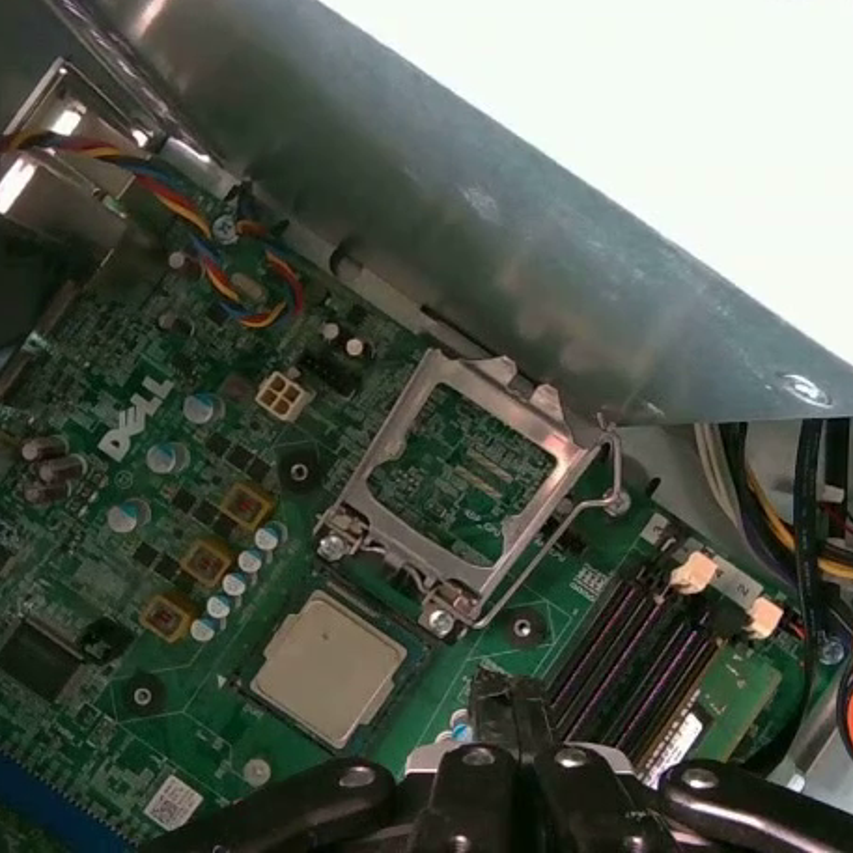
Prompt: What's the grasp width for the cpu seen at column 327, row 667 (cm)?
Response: 3 centimeters, roughly.

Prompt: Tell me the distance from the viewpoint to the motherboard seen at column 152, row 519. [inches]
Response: Roughly 8 inches from the viewpoint.

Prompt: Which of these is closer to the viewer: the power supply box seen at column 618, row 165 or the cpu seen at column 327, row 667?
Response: The power supply box, it seems.

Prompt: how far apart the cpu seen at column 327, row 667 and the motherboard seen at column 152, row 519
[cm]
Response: Approximately 6 centimeters.

